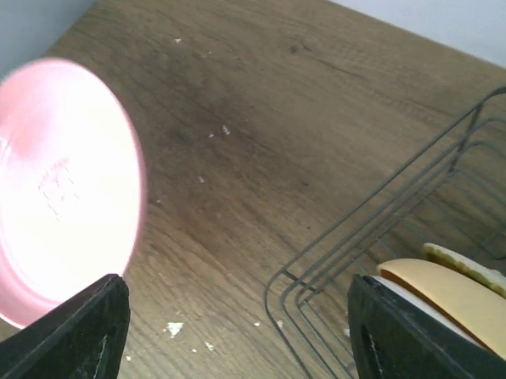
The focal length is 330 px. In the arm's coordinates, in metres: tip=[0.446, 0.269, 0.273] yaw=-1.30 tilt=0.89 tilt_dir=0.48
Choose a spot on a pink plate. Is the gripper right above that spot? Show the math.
Pink plate: pixel (53, 204)
Where the gripper would land: (301, 315)
Gap right in the image ≈ -0.179 m
Gap up in the image ≈ 0.079 m
Image right, in the arm's axes = (cos(yaw), sin(yaw)) = (cos(-1.30), sin(-1.30)) = (0.267, -0.964)
Image up, in the arm's axes = (-sin(yaw), cos(yaw)) = (0.964, 0.267)
Move = gap right × image right + gap up × image up = -0.179 × (0.267, -0.964) + 0.079 × (0.964, 0.267) = (0.028, 0.194) m
Target = tip + move = (0.446, 0.269) + (0.028, 0.194) = (0.474, 0.463) m
Distance to move = √(0.028² + 0.194²) = 0.196 m
Lined up (within 0.02 m)? 0.196 ≥ 0.02, so no
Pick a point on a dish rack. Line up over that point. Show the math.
Dish rack: pixel (445, 198)
Where the gripper would land: (301, 315)
Gap right in the image ≈ 0.149 m
Gap up in the image ≈ 0.107 m
Image right, in the arm's axes = (cos(yaw), sin(yaw)) = (cos(-1.30), sin(-1.30)) = (0.267, -0.964)
Image up, in the arm's axes = (-sin(yaw), cos(yaw)) = (0.964, 0.267)
Move = gap right × image right + gap up × image up = 0.149 × (0.267, -0.964) + 0.107 × (0.964, 0.267) = (0.143, -0.115) m
Target = tip + move = (0.446, 0.269) + (0.143, -0.115) = (0.589, 0.154) m
Distance to move = √(0.143² + (-0.115)²) = 0.184 m
Lined up before the move (within 0.02 m)? 0.184 ≥ 0.02, so no
